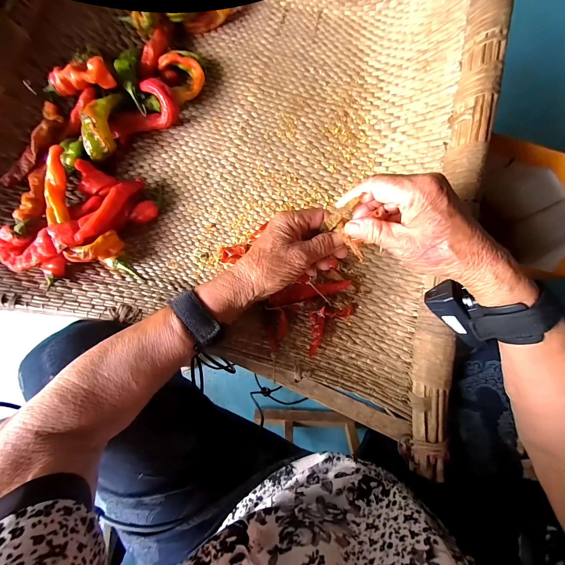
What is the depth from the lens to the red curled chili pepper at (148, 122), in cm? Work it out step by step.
Opposite edges: (110, 123), (178, 101)
True span across the view ≈ 9.9 cm
Span in the image = √((178 − 110)² + (123 − 101)²) = 71 px
Focal length ≈ 270 px
Distance = focal length × true span ÷ span in the image = 270 × 9.9 ÷ 71 = 37.6 cm
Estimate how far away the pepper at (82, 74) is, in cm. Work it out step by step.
Opposite edges: (48, 83), (110, 71)
True span across the view ≈ 7.7 cm
Span in the image = √((110 − 48)² + (83 − 71)²) = 63 px
Distance = focal length × true span ÷ span in the image = 270 × 7.7 ÷ 63 = 33.0 cm
